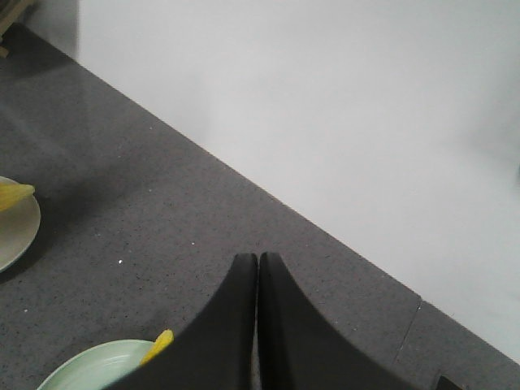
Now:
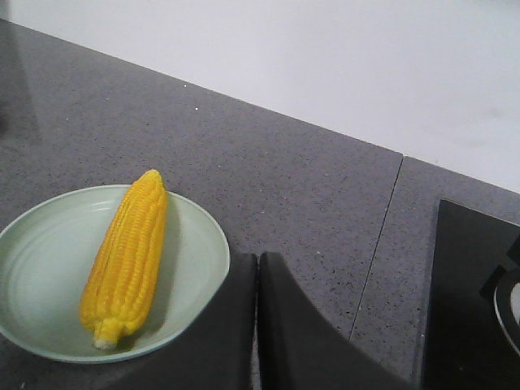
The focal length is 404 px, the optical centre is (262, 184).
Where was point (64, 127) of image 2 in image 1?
[101, 233]
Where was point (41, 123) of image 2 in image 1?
[81, 226]
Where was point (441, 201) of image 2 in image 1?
[441, 377]
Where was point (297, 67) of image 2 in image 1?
[332, 185]
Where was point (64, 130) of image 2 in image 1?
[101, 237]
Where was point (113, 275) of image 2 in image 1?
out of view
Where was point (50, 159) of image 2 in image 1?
[84, 281]
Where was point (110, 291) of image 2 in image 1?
out of view
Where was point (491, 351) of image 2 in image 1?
out of view
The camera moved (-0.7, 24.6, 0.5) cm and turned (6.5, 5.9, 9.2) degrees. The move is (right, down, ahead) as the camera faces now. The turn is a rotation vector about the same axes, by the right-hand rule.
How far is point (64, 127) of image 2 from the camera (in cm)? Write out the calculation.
Same point in image 1: (101, 233)
Lens distortion: small
Corrected for the turn = (101, 233) rotated by (-6.5, -5.9, -9.2) degrees = (61, 315)
Shift in y = 315 − 127 = 188 px
Pixels from centre = 315 − 184 = 131 px
Depth = (focal length × move down − pixels from centre × move ahead) / shift = (404 × 24.6 − 131 × 0.5) / 188 = (9938.4 − 65.5) / 188 = 9872.9 / 188 = 52.5 cm
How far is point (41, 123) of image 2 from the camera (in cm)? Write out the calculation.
Same point in image 1: (81, 226)
Lens distortion: small
Corrected for the turn = (81, 226) rotated by (-6.5, -5.9, -9.2) degrees = (37, 311)
Shift in y = 311 − 123 = 188 px
Pixels from centre = 311 − 184 = 127 px
Depth = (focal length × move down − pixels from centre × move ahead) / shift = (404 × 24.6 − 127 × 0.5) / 188 = (9938.4 − 63.5) / 188 = 9874.9 / 188 = 52.5 cm
